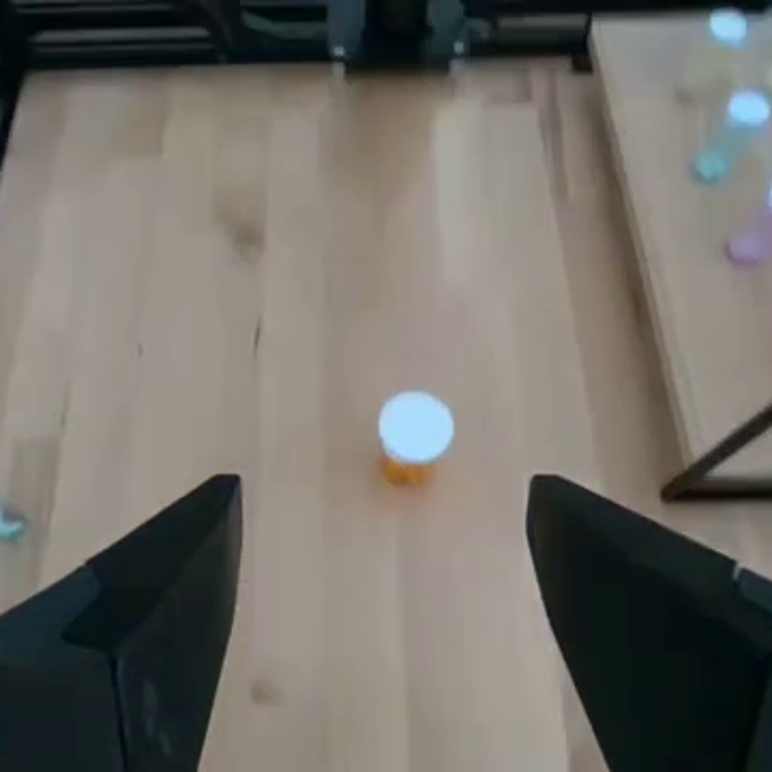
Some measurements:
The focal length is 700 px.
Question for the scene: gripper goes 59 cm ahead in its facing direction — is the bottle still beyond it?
No
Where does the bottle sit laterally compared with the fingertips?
Probably 4.8 cm to the right.
